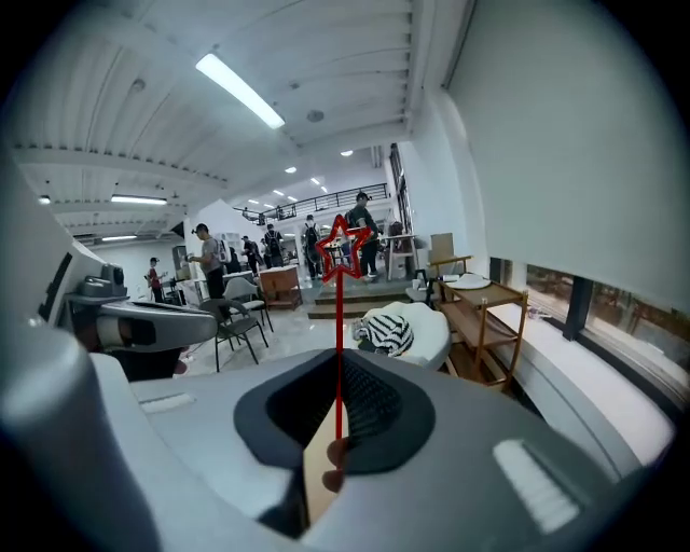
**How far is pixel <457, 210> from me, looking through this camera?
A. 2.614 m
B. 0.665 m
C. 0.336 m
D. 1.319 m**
D.

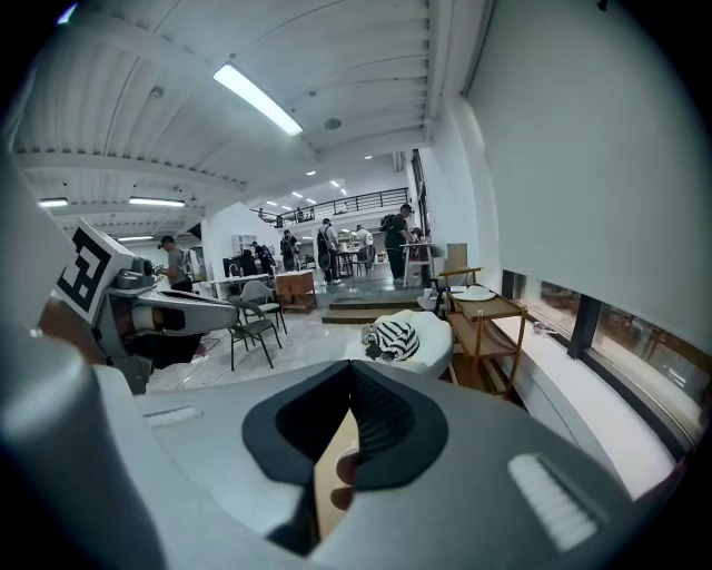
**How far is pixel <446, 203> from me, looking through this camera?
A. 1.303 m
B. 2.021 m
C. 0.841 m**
B.

